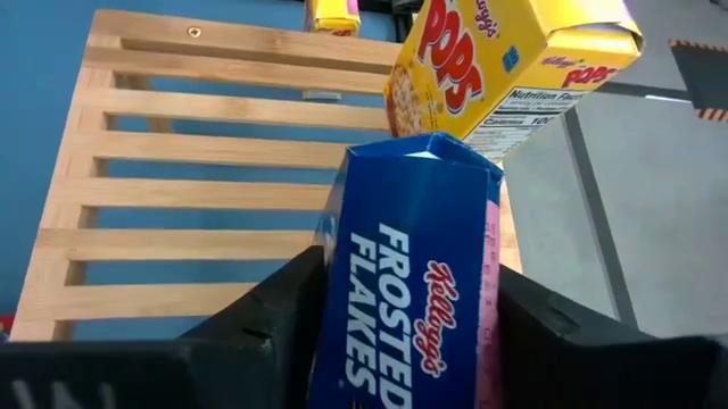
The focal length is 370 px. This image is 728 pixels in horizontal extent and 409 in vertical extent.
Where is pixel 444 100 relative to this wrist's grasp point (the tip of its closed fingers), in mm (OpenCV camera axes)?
(27, -65, 58)

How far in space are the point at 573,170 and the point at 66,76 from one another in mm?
1665

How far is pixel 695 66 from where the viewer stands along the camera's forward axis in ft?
6.361

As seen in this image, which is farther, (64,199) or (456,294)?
(64,199)

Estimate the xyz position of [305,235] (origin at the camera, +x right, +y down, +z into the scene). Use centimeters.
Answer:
(-3.0, 1.7, 19.9)

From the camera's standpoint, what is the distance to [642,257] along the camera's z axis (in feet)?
4.807

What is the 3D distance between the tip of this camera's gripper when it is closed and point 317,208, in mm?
104

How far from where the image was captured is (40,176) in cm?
33.7

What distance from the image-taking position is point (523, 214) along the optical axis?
141.5 centimetres

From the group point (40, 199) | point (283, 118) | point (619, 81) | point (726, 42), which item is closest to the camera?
point (283, 118)

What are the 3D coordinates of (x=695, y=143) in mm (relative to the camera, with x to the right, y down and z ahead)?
(1597, -284, 1747)

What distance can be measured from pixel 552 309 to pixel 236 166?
0.182m

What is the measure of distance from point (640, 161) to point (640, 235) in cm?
36.1

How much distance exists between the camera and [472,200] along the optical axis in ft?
0.251

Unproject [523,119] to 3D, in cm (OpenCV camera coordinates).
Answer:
(6.8, -3.5, 15.3)

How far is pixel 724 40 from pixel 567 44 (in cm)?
291.0

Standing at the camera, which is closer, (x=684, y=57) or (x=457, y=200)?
(x=457, y=200)

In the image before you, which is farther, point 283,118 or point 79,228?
point 283,118

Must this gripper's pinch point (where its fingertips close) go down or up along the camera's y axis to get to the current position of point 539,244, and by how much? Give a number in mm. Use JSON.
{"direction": "down", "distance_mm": 138}

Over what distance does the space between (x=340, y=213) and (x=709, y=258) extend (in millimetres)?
2073

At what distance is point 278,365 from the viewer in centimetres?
6.3

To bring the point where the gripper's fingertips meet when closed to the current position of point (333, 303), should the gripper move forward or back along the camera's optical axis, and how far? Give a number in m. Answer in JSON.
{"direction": "back", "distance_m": 0.032}

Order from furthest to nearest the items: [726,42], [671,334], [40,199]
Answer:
[726,42], [671,334], [40,199]

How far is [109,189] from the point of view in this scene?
0.187 meters

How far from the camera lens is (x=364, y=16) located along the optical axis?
48.0 cm

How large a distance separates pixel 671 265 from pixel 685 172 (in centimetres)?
49.1

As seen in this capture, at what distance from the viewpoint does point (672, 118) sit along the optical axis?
5.817ft
